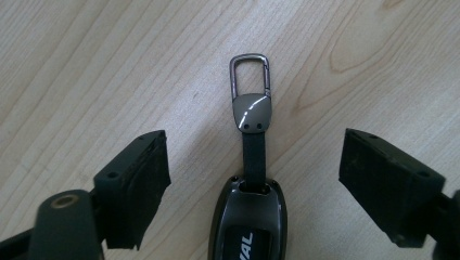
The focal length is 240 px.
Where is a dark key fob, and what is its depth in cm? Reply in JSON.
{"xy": [250, 220], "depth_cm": 12.6}
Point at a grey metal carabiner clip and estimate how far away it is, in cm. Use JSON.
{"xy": [251, 104], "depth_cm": 12.6}
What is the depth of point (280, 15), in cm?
12.8
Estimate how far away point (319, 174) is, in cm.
13.5
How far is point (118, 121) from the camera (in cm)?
13.9
